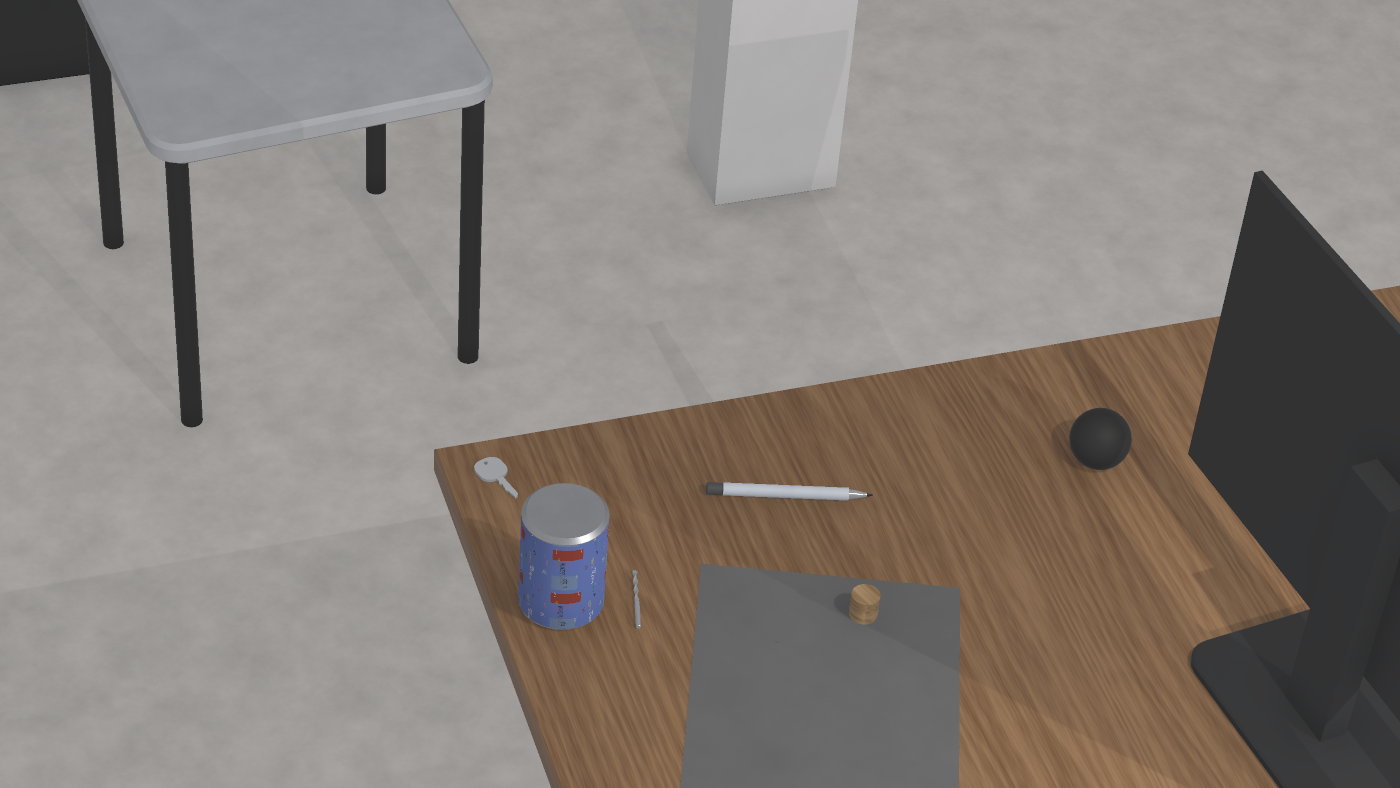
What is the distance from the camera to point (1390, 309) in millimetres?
3052

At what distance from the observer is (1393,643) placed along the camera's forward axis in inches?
99.09

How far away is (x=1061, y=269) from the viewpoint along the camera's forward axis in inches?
172.60

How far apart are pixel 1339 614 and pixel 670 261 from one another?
75.90 inches

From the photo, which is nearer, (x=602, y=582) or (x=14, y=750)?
(x=602, y=582)

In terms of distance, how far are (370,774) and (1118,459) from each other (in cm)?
116.2

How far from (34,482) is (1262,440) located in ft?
6.078

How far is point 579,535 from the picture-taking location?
2591 mm

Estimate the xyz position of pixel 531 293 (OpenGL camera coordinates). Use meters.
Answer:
(-0.231, 0.138, -4.270)

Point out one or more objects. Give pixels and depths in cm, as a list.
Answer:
- cylinder (864,604): 267.2 cm
- can (563,556): 259.6 cm

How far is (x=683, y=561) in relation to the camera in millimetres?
2731

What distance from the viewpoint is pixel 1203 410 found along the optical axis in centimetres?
271.4

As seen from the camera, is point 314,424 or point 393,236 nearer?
point 314,424

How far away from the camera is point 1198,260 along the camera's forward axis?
4.419 metres

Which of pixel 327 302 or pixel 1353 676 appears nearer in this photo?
pixel 1353 676

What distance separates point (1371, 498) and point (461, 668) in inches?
61.24

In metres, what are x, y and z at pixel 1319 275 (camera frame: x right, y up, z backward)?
(0.495, 0.095, -2.491)

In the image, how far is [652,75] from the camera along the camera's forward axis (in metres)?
4.659
